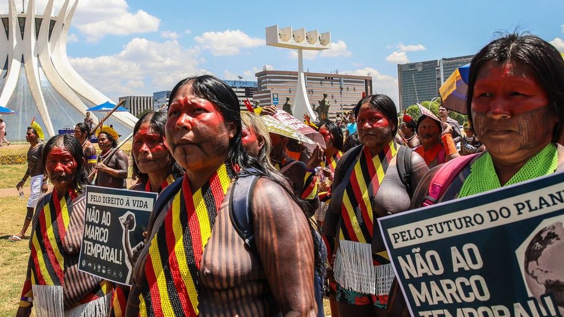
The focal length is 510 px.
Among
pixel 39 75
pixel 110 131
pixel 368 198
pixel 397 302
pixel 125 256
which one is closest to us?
pixel 397 302

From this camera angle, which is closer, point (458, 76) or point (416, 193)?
point (416, 193)

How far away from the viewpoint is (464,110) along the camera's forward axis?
3.30 metres

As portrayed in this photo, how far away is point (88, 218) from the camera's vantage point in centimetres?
319

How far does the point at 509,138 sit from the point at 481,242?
36cm

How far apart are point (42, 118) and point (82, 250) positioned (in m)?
42.2

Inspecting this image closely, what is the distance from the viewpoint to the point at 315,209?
5641mm

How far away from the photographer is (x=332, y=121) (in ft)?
23.2

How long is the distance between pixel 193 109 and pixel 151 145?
62.3 inches

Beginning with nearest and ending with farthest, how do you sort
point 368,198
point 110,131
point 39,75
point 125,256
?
1. point 125,256
2. point 368,198
3. point 110,131
4. point 39,75

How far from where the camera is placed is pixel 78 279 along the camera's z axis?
3272mm

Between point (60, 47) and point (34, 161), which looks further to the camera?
point (60, 47)

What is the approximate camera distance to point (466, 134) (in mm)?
8864

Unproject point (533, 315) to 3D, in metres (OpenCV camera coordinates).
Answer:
(0.69, 0.43, 1.41)

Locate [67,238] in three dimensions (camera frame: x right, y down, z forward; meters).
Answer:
(-1.38, 0.51, 3.32)

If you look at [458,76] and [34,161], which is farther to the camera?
[34,161]

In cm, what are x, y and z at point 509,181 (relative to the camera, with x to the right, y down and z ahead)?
(73, 7, 165)

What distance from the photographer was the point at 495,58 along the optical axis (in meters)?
1.67

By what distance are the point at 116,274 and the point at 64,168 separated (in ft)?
3.13

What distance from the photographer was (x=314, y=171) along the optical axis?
214 inches

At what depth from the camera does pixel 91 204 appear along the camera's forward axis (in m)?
3.17

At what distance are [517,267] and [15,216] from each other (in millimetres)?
13668

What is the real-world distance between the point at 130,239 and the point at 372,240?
164 cm
